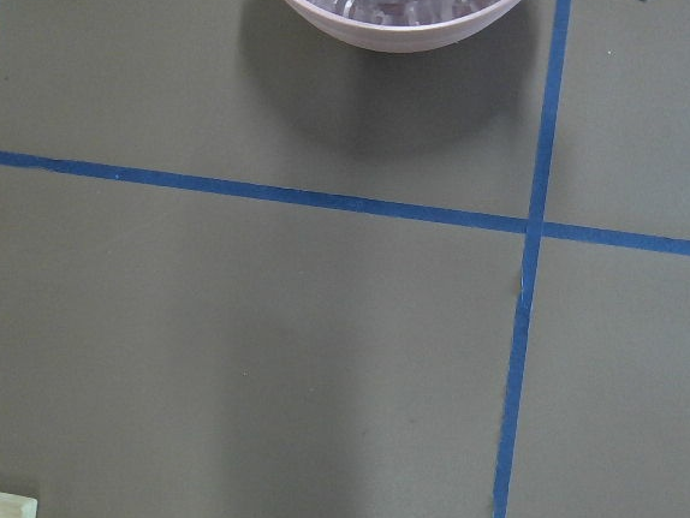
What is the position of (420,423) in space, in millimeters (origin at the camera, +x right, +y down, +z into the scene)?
(50, 109, 365)

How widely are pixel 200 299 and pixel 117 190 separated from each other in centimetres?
9.6

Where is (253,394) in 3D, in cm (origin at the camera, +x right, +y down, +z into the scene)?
(-6.2, 9.1, 37.4)

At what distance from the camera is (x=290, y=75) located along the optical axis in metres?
0.385

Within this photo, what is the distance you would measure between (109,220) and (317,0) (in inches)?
7.95

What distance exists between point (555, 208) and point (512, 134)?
58 mm

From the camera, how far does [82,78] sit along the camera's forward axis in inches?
15.55

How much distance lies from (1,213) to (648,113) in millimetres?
448

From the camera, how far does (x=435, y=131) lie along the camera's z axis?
37.5cm

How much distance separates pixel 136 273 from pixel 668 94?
0.379 meters

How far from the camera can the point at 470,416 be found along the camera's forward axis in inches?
14.30

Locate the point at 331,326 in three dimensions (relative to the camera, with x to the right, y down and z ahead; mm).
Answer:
(-9, 45, 373)

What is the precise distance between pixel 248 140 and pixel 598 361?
0.907 ft

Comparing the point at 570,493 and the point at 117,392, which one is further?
the point at 117,392

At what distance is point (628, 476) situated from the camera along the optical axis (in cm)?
35.4

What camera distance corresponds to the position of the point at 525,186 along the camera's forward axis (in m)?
0.369

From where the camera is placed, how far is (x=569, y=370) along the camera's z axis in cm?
36.1

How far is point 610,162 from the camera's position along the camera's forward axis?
0.366 meters

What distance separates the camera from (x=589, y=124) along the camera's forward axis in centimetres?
36.8
